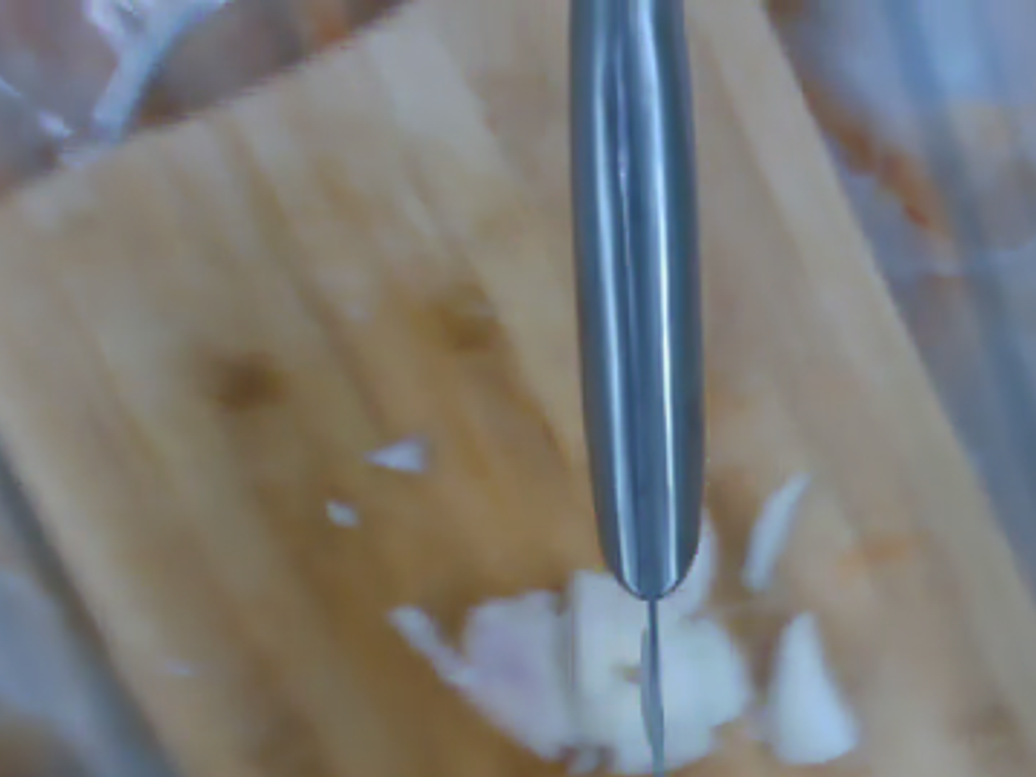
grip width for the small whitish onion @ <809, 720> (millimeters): 20
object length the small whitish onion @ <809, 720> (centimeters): 3.4
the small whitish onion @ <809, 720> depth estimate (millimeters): 364
